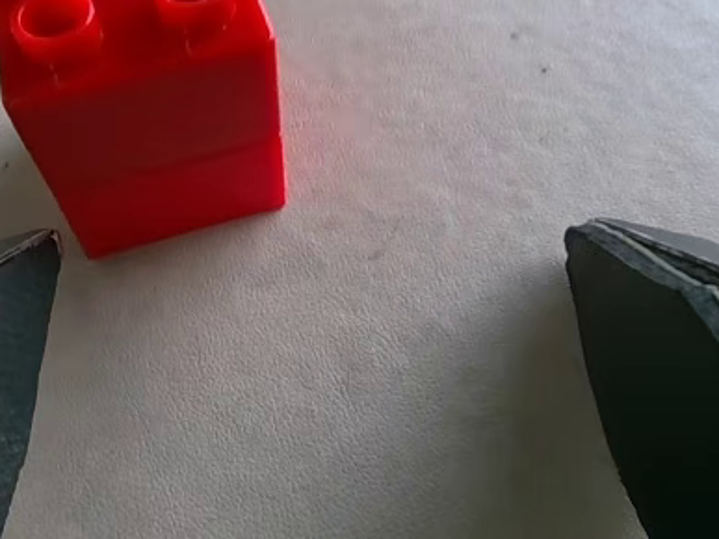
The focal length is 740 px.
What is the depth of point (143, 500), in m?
0.086
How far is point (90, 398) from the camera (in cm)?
9.3
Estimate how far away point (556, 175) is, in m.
0.106
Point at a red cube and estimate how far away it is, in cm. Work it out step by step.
Pixel: (130, 26)
Edges: (2, 96), (267, 26)
Size in pixels = √((267 − 2)² + (96 − 26)²) = 274 px
Actual size ≈ 3.0 cm
Depth = focal length × actual size / size in pixels = 740 × 3.0 / 274 = 8.1 cm
